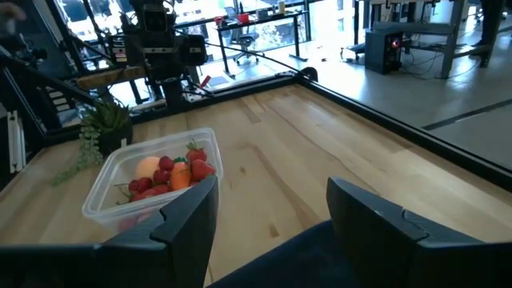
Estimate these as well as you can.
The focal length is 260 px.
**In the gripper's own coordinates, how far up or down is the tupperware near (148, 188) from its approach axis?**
15.1 centimeters down

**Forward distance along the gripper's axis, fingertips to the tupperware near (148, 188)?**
25.3 centimeters

